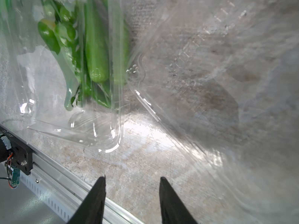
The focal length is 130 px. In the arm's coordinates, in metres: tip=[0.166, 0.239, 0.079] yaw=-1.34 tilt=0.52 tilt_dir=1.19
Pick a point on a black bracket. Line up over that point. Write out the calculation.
Black bracket: pixel (13, 142)
Where the gripper would land: (159, 146)
Gap right in the picture ≈ -0.359 m
Gap up in the picture ≈ -0.058 m (measured parallel to the ground, though from here the point appears above the landing spot)
Picture right, in the arm's axes = (cos(yaw), sin(yaw)) = (cos(-1.34), sin(-1.34)) = (0.229, -0.973)
Picture up, in the arm's axes = (-sin(yaw), cos(yaw)) = (0.973, 0.229)
Move = gap right × picture right + gap up × picture up = -0.359 × (0.229, -0.973) + (-0.058) × (0.973, 0.229) = (-0.139, 0.336) m
New position = tip + move = (0.166, 0.239) + (-0.139, 0.336) = (0.027, 0.575) m
Length of the move = √((-0.139)² + 0.336²) = 0.364 m
Lined up to begin with (within 0.02 m)? 0.364 ≥ 0.02, so no
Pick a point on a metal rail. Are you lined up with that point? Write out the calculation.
Metal rail: pixel (55, 171)
Where the gripper would land: (159, 146)
Gap right in the picture ≈ -0.216 m
Gap up in the picture ≈ -0.095 m
Picture right, in the arm's axes = (cos(yaw), sin(yaw)) = (cos(-1.34), sin(-1.34)) = (0.229, -0.973)
Picture up, in the arm's axes = (-sin(yaw), cos(yaw)) = (0.973, 0.229)
Move = gap right × picture right + gap up × picture up = -0.216 × (0.229, -0.973) + (-0.095) × (0.973, 0.229) = (-0.142, 0.188) m
New position = tip + move = (0.166, 0.239) + (-0.142, 0.188) = (0.024, 0.427) m
Length of the move = √((-0.142)² + 0.188²) = 0.236 m
Lined up (within 0.02 m)? 0.236 ≥ 0.02, so no
